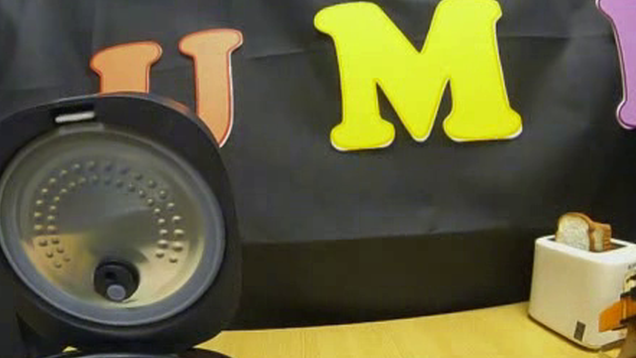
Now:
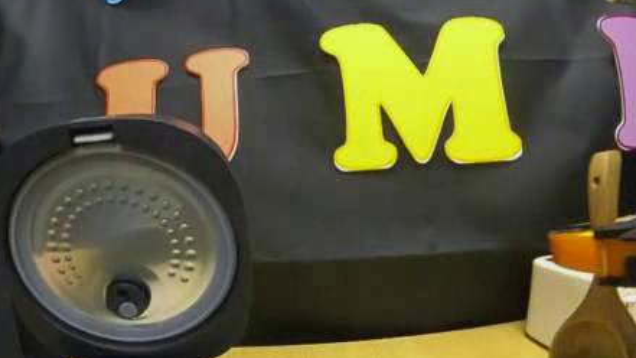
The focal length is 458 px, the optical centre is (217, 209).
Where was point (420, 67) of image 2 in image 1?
[416, 44]
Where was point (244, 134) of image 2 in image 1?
[238, 115]
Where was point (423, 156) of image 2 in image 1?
[421, 134]
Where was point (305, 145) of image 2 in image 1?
[301, 124]
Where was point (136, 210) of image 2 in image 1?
[121, 190]
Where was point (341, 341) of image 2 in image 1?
[338, 323]
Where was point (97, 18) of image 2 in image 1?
[90, 3]
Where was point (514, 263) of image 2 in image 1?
[516, 243]
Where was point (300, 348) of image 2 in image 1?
[296, 331]
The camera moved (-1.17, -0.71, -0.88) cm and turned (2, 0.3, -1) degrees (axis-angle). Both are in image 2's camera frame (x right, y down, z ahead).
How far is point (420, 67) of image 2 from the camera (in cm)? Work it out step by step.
Same point in image 1: (416, 44)
Lens distortion: too large to triangulate
Depth by eye ≈ 69.5 cm
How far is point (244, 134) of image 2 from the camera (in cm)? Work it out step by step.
Same point in image 1: (238, 115)
Lens distortion: too large to triangulate
Depth by eye ≈ 81.5 cm
